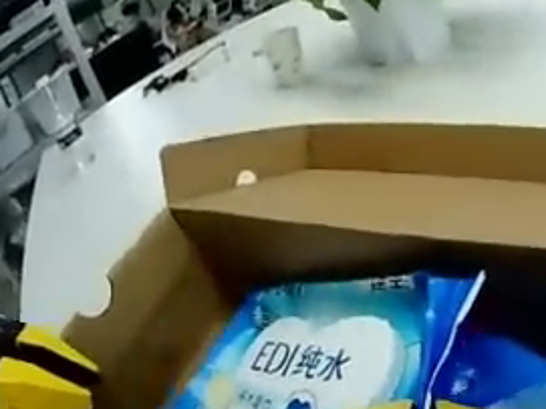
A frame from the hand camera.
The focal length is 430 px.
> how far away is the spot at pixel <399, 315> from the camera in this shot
155 millimetres
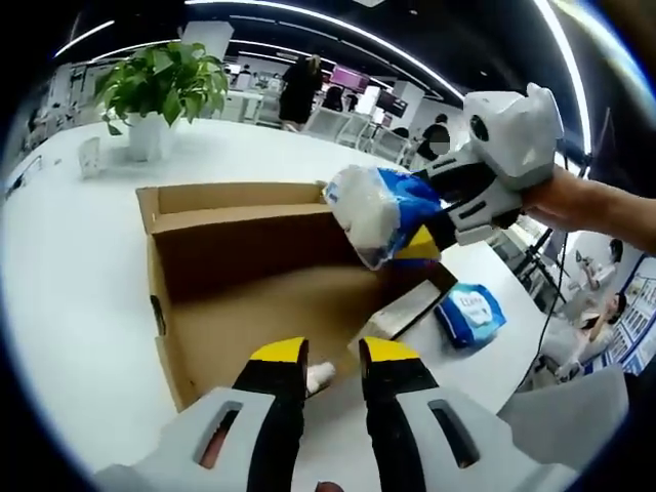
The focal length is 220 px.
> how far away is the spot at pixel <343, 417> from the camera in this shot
153 millimetres
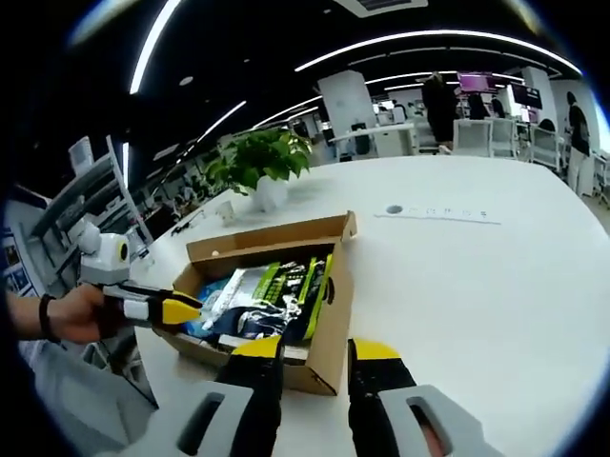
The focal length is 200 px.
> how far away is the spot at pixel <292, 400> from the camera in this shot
170 millimetres
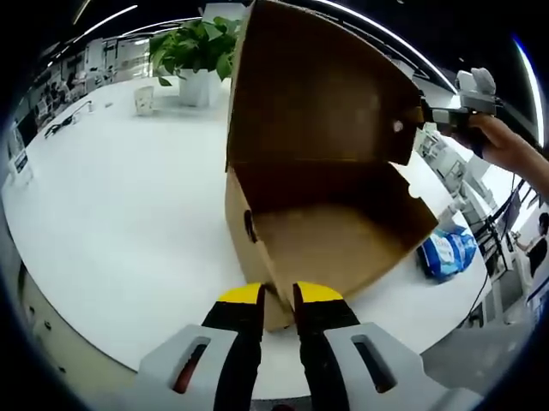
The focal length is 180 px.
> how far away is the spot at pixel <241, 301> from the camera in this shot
85 millimetres
